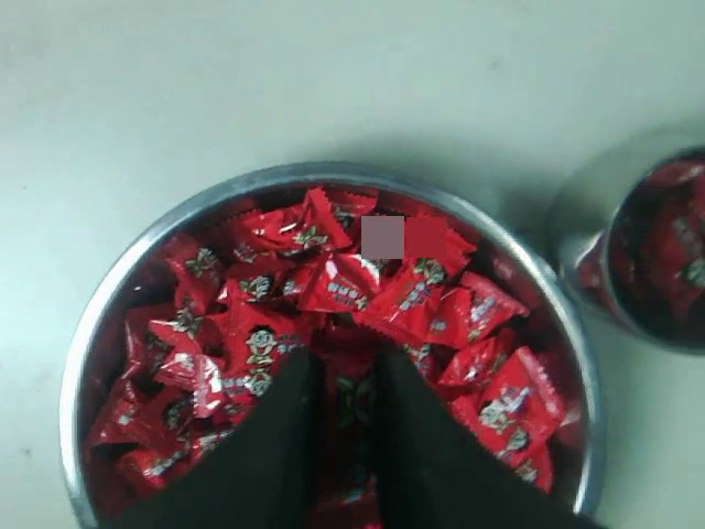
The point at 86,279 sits 0.27 m from the camera.
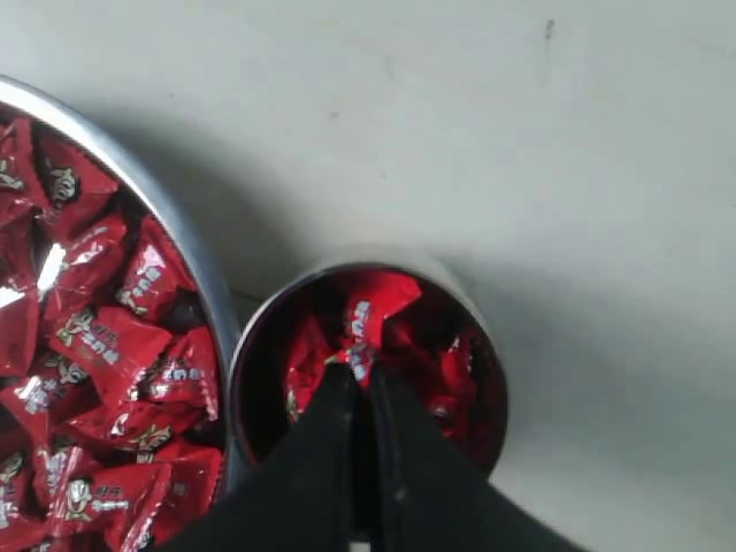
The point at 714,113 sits 0.20 m from the camera.
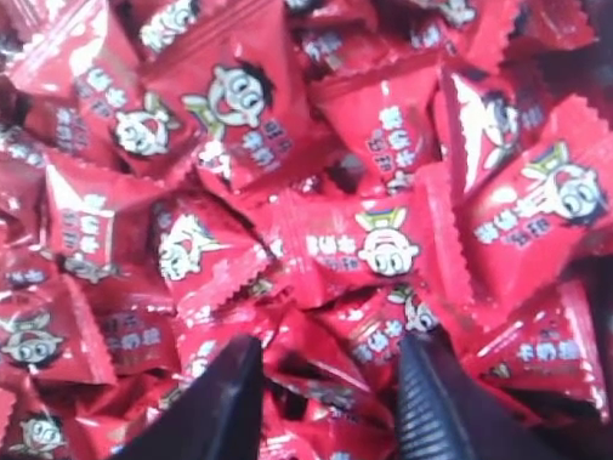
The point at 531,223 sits 0.12 m from the camera.
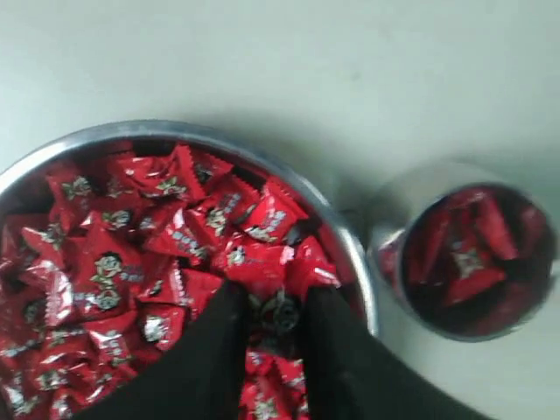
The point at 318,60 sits 0.24 m from the camera.
